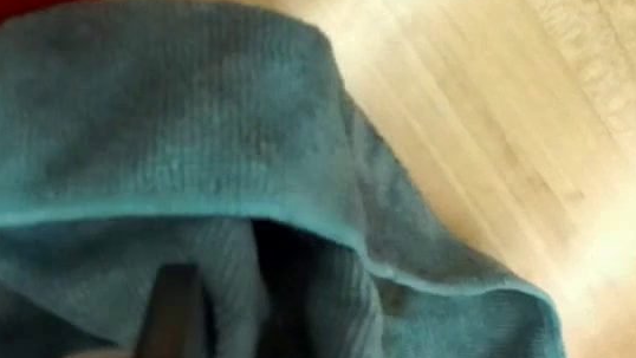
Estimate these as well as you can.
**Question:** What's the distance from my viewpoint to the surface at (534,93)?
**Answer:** 28.0 cm

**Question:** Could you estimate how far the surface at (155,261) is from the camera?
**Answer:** 18.7 cm

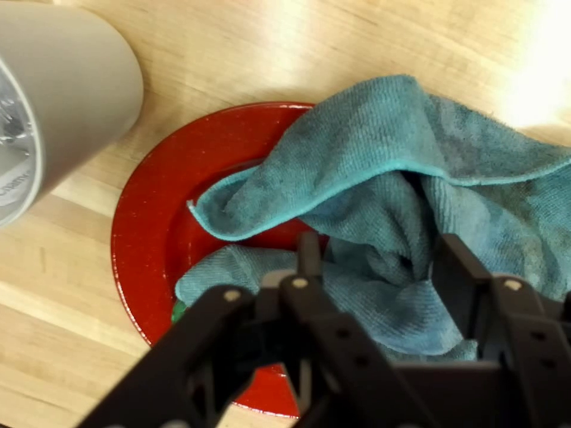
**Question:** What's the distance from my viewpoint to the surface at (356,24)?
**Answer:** 24.7 cm

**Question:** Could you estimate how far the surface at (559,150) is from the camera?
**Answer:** 23.4 cm

